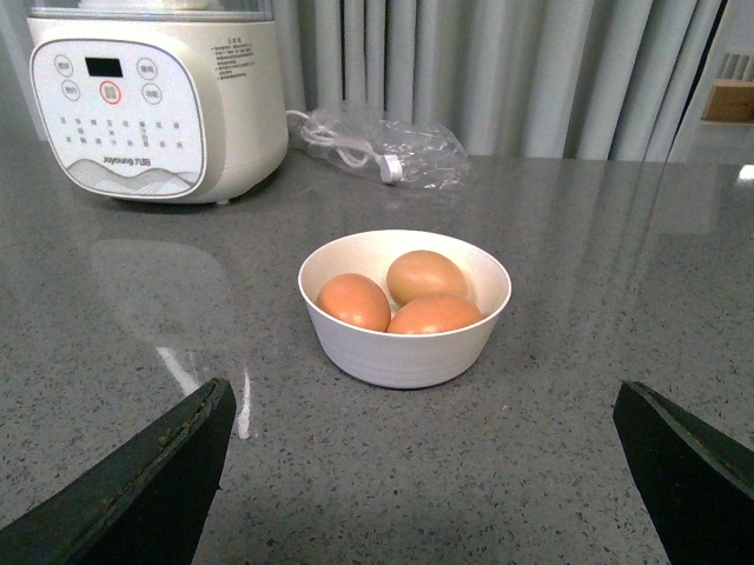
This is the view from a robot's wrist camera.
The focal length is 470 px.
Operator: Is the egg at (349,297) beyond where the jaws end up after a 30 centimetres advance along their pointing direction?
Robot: No.
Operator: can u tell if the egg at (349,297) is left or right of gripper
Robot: left
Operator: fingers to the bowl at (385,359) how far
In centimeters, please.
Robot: 13.2
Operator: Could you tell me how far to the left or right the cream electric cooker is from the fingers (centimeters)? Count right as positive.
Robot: -19.2
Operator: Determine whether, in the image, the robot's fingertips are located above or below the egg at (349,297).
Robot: Below.
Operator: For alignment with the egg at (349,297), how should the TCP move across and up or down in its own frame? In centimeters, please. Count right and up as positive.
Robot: (-2.4, -6.3)
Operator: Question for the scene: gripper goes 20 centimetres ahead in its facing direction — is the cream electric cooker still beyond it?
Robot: Yes.
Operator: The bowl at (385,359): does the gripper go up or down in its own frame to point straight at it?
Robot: down
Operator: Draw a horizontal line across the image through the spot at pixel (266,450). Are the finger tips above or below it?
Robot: Above.
